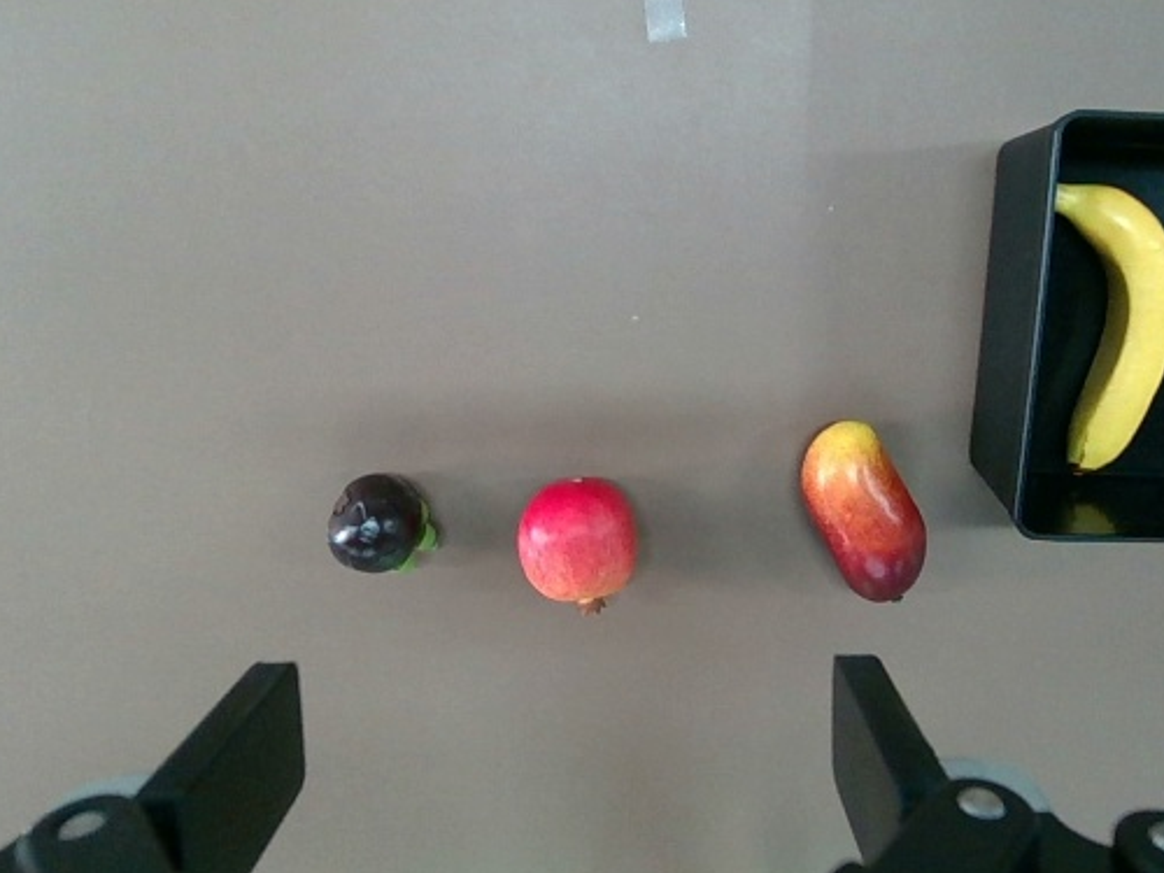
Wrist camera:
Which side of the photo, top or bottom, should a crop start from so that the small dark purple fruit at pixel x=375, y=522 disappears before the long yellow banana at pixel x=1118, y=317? bottom
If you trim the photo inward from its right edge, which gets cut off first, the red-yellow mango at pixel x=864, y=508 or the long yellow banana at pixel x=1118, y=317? the long yellow banana
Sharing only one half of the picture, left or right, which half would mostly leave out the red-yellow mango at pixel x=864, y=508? left
